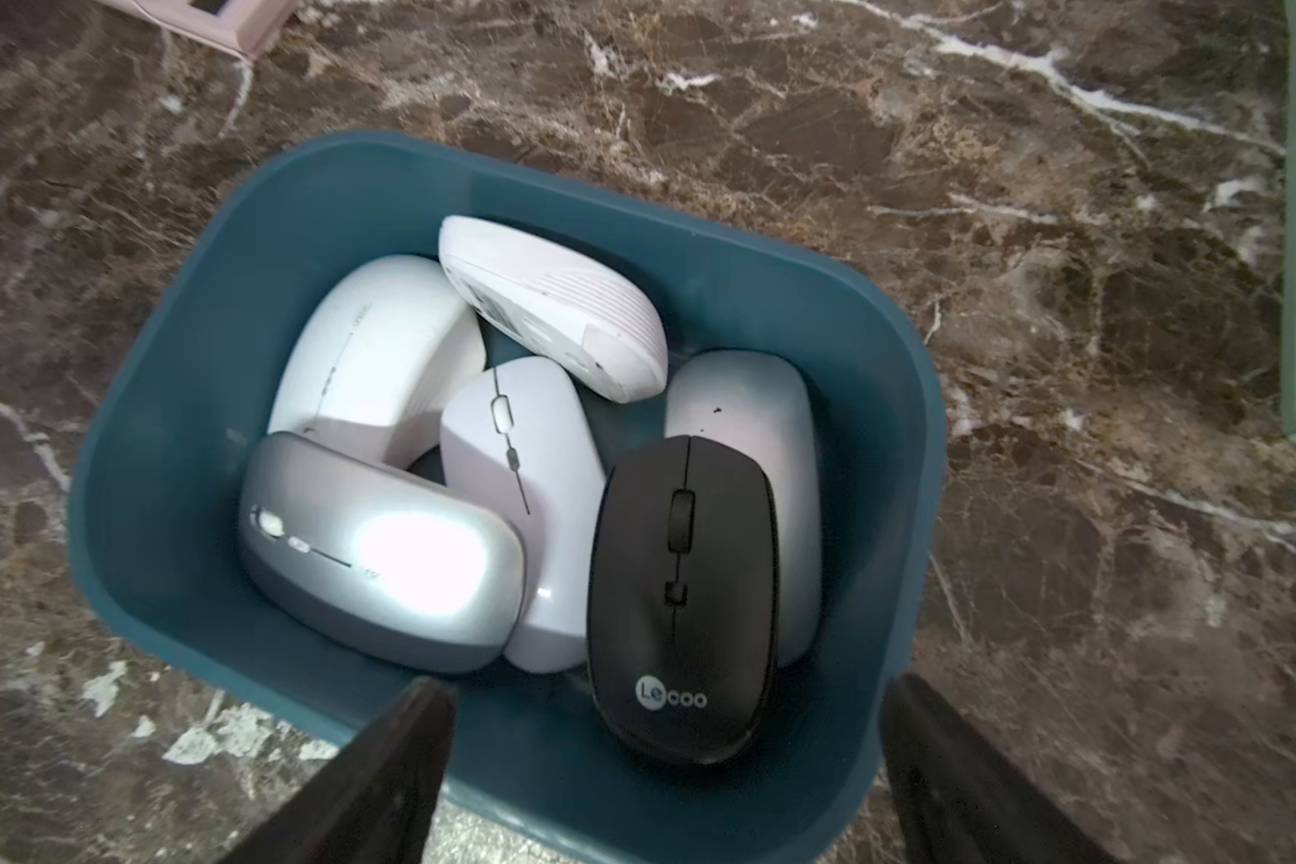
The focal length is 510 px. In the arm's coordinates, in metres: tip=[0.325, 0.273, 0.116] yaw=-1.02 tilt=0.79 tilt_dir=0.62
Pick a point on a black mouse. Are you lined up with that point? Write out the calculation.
Black mouse: at (682, 622)
Where the gripper would land if lowered straight down: (674, 676)
Error right in the image ≈ 0.002 m
Error up in the image ≈ 0.013 m
Image right, in the arm's axes = (cos(yaw), sin(yaw)) = (cos(-1.02), sin(-1.02)) = (0.523, -0.852)
Image up, in the arm's axes = (-sin(yaw), cos(yaw)) = (0.852, 0.523)
Move = error right × image right + error up × image up = 0.002 × (0.523, -0.852) + 0.013 × (0.852, 0.523) = (0.012, 0.005) m
New position = tip + move = (0.325, 0.273) + (0.012, 0.005) = (0.337, 0.278) m
Distance to move = √(0.012² + 0.005²) = 0.013 m
Lined up (within 0.02 m)? 0.013 < 0.02, so yes
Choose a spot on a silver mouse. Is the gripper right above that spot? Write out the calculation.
Silver mouse: at (396, 565)
Where the gripper would land if lowered straight down: (674, 676)
Error right in the image ≈ -0.088 m
Error up in the image ≈ 0.027 m
Image right, in the arm's axes = (cos(yaw), sin(yaw)) = (cos(-1.02), sin(-1.02)) = (0.523, -0.852)
Image up, in the arm's axes = (-sin(yaw), cos(yaw)) = (0.852, 0.523)
Move = error right × image right + error up × image up = -0.088 × (0.523, -0.852) + 0.027 × (0.852, 0.523) = (-0.023, 0.089) m
New position = tip + move = (0.325, 0.273) + (-0.023, 0.089) = (0.302, 0.362) m
Distance to move = √((-0.023)² + 0.089²) = 0.092 m
Lined up (within 0.02 m)? 0.092 ≥ 0.02, so no
